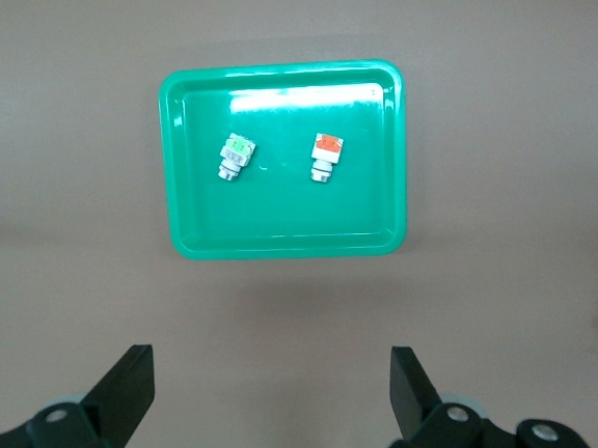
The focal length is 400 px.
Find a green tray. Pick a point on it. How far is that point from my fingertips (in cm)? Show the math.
Where the fingertips would meet: pixel (273, 355), depth ~ 16.4 cm
Green tray: pixel (269, 214), depth ~ 58.8 cm
Forward = object depth - fingertip depth = 58.8 - 16.4 = 42.4 cm
Right of the fingertips ~ -3.3 cm
Down from the fingertips ~ -4.7 cm
Distance = sqrt(forward**2 + right**2 + down**2) = sqrt(42.4**2 + (-3.3)**2 + (-4.7)**2) = 42.8 cm
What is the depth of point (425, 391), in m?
0.117
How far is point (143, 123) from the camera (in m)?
0.581
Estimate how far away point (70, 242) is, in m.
0.612
